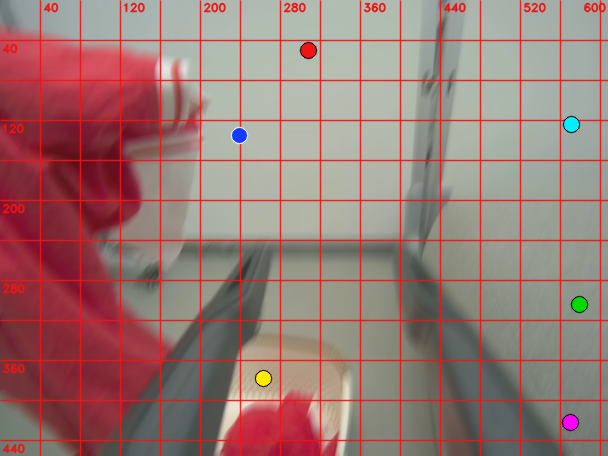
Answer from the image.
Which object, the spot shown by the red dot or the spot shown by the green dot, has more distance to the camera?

the spot shown by the red dot

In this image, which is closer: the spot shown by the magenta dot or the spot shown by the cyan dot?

the spot shown by the magenta dot

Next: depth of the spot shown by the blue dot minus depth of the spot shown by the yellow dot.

0.247 metres

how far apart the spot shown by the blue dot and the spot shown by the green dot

0.751 metres

